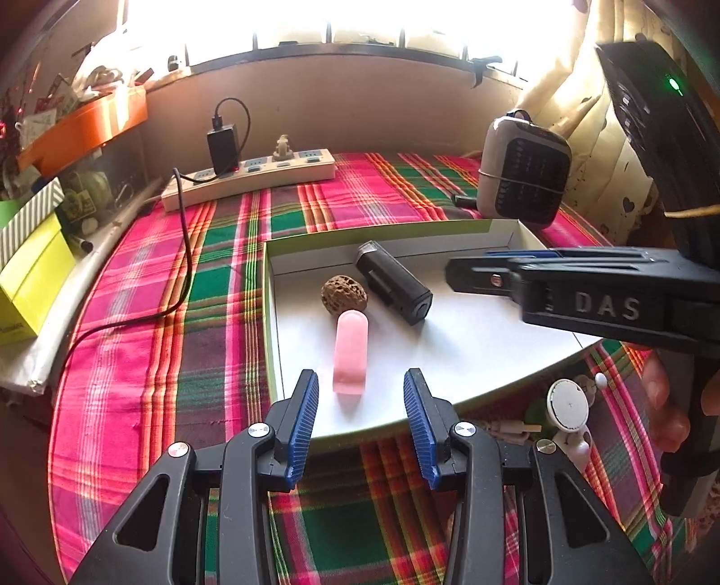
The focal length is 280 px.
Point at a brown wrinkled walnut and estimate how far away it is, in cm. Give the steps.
Position in the image: (341, 293)
Edge pixels: (321, 299), (364, 290)
Size in the image = sqrt((364 - 321)^2 + (299 - 290)^2) = 44 px
Actual size: about 2.8 cm
Distance from the camera = focal length * actual size / size in the image = 280 * 2.8 / 44 = 17.8 cm
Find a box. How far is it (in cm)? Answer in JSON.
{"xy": [473, 348], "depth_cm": 17.9}
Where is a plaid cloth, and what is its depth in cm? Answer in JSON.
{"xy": [141, 389], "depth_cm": 14.3}
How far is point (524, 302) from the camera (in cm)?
7.3
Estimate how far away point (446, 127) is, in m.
0.47
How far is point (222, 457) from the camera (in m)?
0.07
